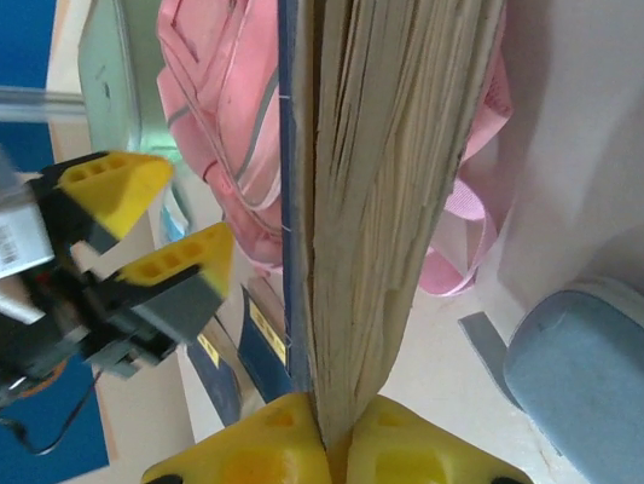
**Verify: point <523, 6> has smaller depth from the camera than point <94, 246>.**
yes

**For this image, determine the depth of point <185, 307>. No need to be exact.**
0.24 m

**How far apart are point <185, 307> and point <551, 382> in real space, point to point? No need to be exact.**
0.19 m

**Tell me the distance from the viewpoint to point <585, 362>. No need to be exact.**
0.21 m

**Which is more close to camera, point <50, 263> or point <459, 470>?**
point <459, 470>

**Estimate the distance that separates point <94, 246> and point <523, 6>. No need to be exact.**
0.29 m

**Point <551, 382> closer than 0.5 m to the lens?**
yes

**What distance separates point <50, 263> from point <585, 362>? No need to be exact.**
0.26 m

